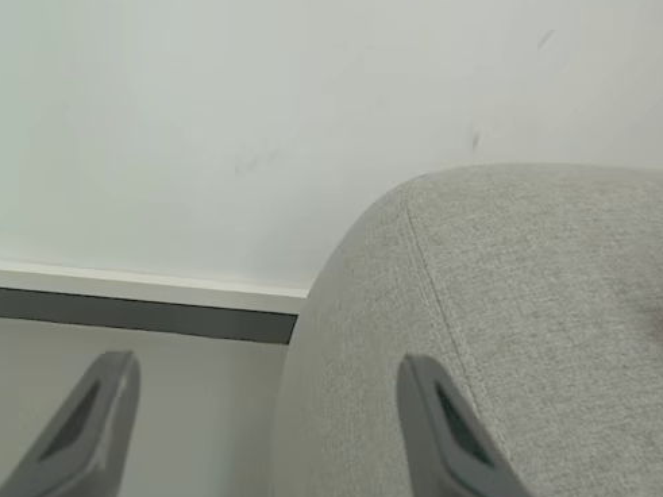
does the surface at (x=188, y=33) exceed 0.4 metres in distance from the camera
yes

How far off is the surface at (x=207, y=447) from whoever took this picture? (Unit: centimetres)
It's about 58.5 centimetres away.

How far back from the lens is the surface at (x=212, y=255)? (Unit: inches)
It's about 26.1 inches away.

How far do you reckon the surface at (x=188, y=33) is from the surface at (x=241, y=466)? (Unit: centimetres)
Best guess: 37.2 centimetres.

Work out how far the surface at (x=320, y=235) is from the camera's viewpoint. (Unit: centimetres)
Depth: 66.0 centimetres.

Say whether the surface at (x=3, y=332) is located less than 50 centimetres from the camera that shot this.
no

